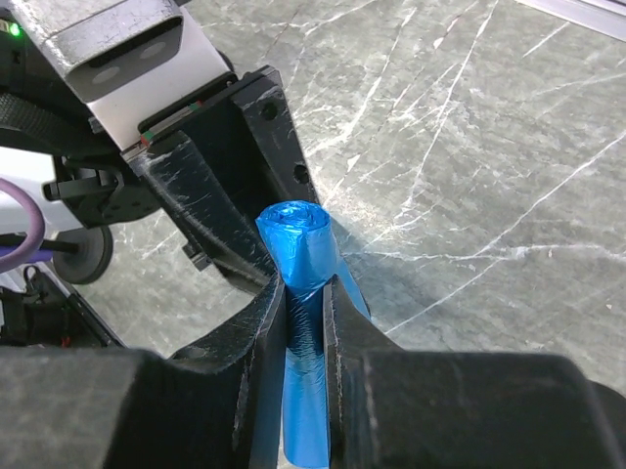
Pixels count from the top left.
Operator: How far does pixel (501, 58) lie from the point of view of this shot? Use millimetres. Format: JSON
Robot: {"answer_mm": 484}
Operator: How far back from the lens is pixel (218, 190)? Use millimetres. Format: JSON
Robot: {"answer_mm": 168}
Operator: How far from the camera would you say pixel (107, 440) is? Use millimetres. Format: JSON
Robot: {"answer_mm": 30}
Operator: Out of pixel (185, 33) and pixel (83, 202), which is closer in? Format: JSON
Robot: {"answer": "pixel (185, 33)"}
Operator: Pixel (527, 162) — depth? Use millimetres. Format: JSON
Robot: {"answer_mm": 453}
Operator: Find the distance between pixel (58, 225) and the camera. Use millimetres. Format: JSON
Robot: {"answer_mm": 270}
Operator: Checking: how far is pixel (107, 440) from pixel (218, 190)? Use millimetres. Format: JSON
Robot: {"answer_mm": 145}
